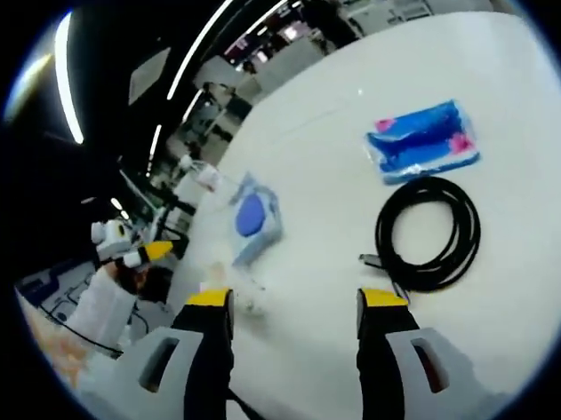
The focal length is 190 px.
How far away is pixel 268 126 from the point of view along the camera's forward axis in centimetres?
62.0

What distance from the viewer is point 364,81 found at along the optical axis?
1.079ft

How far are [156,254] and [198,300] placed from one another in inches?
8.51

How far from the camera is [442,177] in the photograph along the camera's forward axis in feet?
0.464

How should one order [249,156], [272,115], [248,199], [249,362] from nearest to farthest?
[249,362]
[248,199]
[249,156]
[272,115]

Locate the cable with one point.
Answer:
[429, 235]

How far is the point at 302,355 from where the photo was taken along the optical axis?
0.538 ft

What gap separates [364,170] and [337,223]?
0.080 m

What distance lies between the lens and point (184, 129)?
4239 mm

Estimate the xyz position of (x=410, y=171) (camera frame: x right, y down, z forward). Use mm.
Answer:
(143, -42, 170)

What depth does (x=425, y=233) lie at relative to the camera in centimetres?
13.8

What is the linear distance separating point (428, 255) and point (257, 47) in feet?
12.774

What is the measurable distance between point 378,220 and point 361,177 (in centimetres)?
7.7

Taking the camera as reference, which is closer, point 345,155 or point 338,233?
point 338,233

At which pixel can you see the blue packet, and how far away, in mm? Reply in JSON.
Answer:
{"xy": [425, 142], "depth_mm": 160}

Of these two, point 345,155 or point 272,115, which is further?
point 272,115

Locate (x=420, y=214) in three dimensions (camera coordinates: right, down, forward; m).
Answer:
(0.138, 0.005, 0.149)

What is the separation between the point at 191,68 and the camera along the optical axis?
3315 millimetres

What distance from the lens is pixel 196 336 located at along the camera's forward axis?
5.3 centimetres
